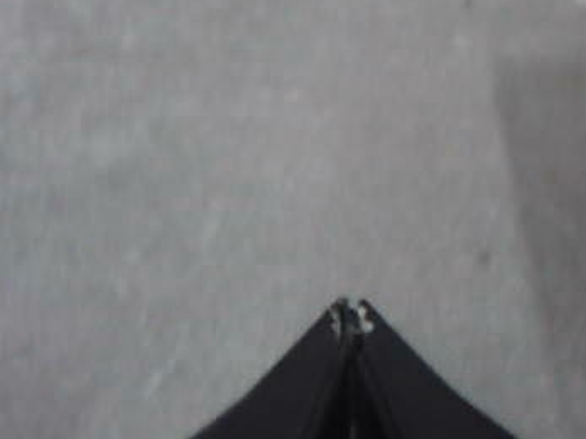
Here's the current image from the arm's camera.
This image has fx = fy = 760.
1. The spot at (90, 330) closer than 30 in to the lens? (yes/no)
yes
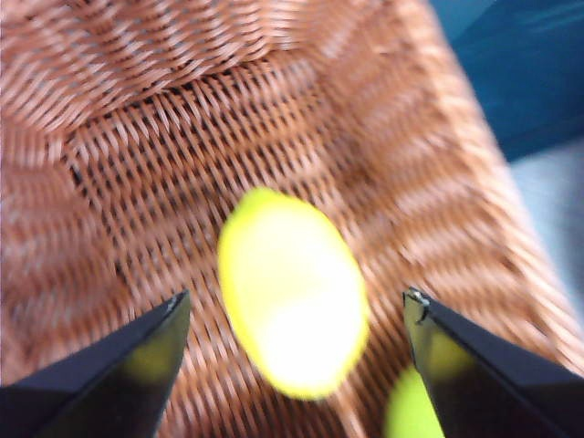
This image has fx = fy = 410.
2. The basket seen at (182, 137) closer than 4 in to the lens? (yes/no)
no
